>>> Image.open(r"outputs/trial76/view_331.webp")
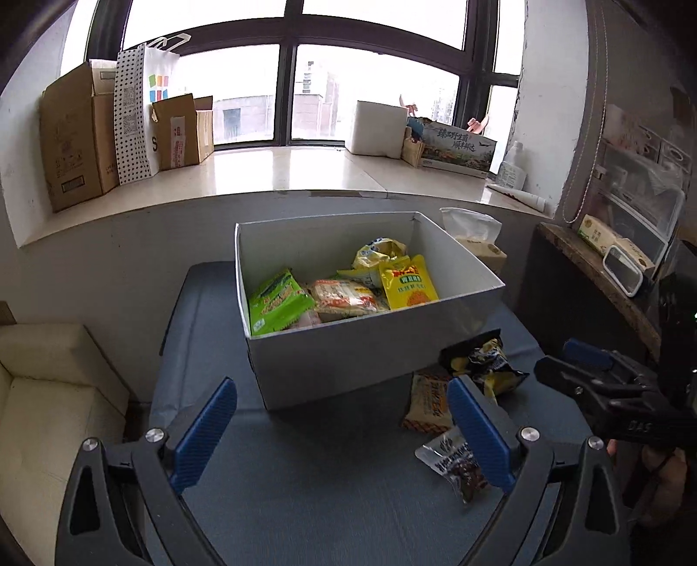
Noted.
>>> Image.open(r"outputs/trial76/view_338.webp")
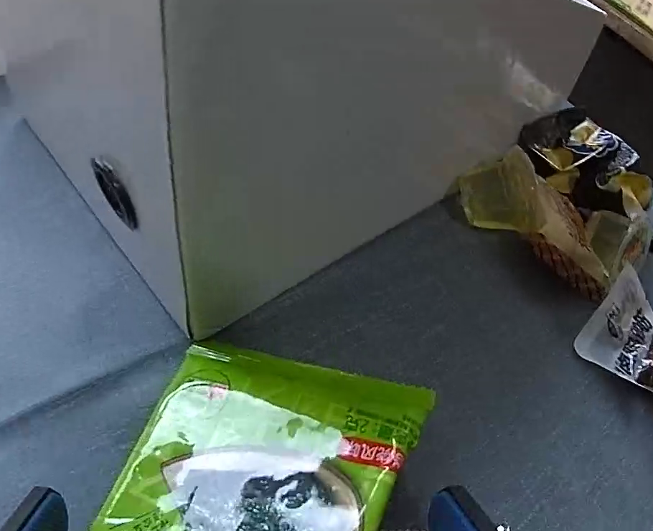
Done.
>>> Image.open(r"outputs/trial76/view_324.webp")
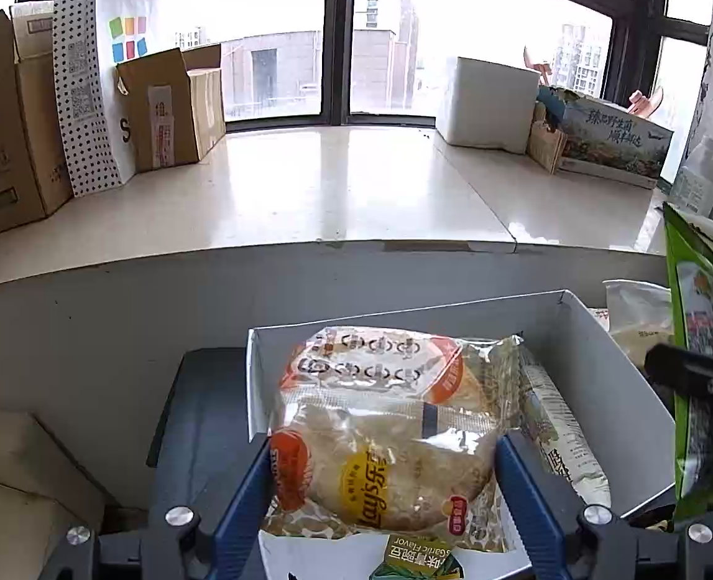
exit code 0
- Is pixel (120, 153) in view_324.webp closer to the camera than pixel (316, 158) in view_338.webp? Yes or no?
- No
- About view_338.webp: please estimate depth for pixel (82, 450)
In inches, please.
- 4.4 inches
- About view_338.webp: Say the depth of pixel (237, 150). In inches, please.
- 3.7 inches
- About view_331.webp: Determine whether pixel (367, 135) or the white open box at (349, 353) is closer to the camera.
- The white open box at (349, 353)
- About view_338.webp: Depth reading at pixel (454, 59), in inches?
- 5.0 inches
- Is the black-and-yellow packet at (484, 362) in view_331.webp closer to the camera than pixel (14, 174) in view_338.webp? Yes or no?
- No
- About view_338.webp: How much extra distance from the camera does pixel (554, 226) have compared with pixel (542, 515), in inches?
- 2.5 inches
